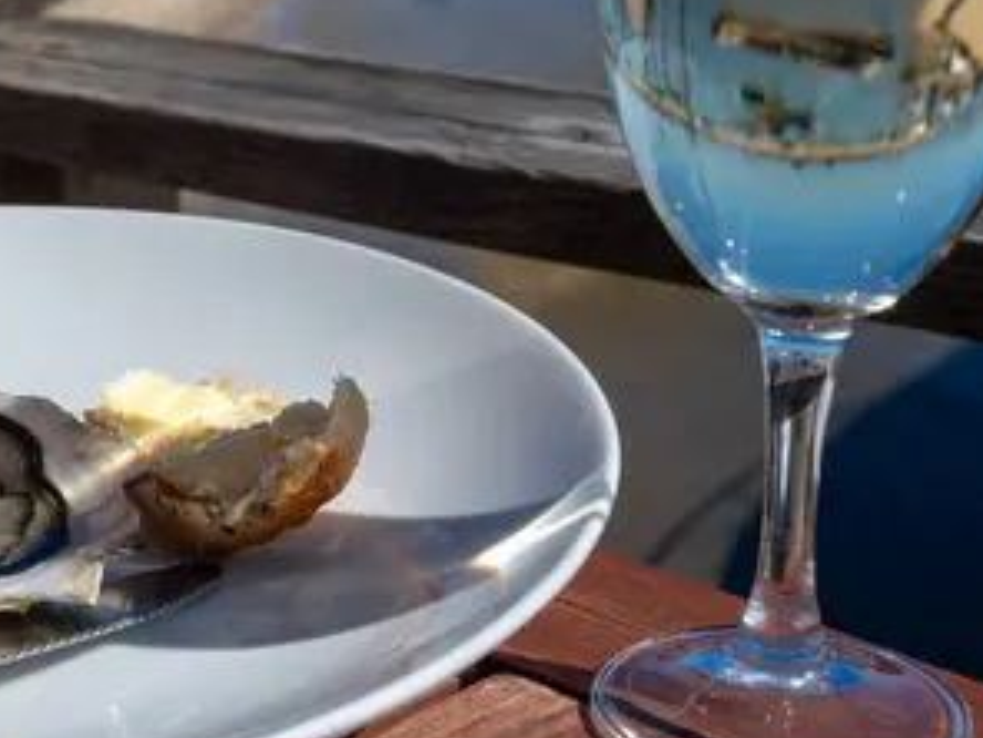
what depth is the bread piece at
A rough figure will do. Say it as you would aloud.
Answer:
Fifty centimetres.
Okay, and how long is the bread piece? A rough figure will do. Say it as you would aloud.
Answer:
Five centimetres.
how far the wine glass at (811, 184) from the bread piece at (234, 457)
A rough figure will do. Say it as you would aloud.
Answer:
Ten centimetres.
